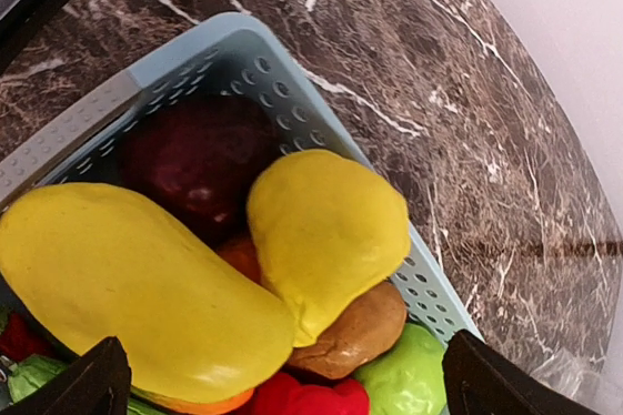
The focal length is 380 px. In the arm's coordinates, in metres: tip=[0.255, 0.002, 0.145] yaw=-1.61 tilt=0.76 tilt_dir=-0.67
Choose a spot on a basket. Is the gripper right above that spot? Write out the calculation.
Basket: pixel (230, 54)
Spot straight below the gripper: (241, 333)
Offset right in the picture ≈ 0.011 m (measured in the arm's xy plane; from this camera angle, the point appears left of the landing spot)
Offset up in the picture ≈ 0.119 m
Picture right, in the arm's axes = (cos(yaw), sin(yaw)) = (cos(-1.61), sin(-1.61)) = (-0.039, -0.999)
Picture up, in the arm's axes = (-sin(yaw), cos(yaw)) = (0.999, -0.039)
Move = offset right · picture right + offset up · picture up = 0.011 · (-0.039, -0.999) + 0.119 · (0.999, -0.039) = (0.118, -0.016) m
New position = tip + move = (0.255, 0.002) + (0.118, -0.016) = (0.373, -0.014) m
Length of the move = √(0.118² + (-0.016)²) = 0.119 m
Lined up (within 0.02 m)? 0.119 ≥ 0.02, so no
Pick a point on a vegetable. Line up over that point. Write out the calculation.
Vegetable: pixel (109, 265)
Spot straight below the gripper: (241, 333)
Offset right in the picture ≈ -0.043 m
Offset up in the picture ≈ 0.023 m
Picture right, in the arm's axes = (cos(yaw), sin(yaw)) = (cos(-1.61), sin(-1.61)) = (-0.039, -0.999)
Picture up, in the arm's axes = (-sin(yaw), cos(yaw)) = (0.999, -0.039)
Move = offset right · picture right + offset up · picture up = -0.043 · (-0.039, -0.999) + 0.023 · (0.999, -0.039) = (0.025, 0.042) m
New position = tip + move = (0.255, 0.002) + (0.025, 0.042) = (0.280, 0.044) m
Length of the move = √(0.025² + 0.042²) = 0.049 m
Already lined up (within 0.02 m)? 0.049 ≥ 0.02, so no
